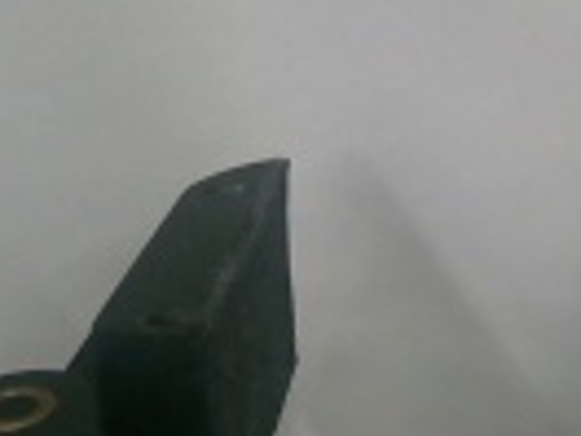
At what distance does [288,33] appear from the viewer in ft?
0.525

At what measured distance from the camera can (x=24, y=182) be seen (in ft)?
0.510

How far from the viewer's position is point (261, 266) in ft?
0.288

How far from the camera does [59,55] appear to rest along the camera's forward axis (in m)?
0.164

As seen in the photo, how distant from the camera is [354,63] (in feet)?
0.508

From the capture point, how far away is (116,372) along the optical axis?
0.240ft

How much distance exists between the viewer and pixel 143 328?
0.073 metres
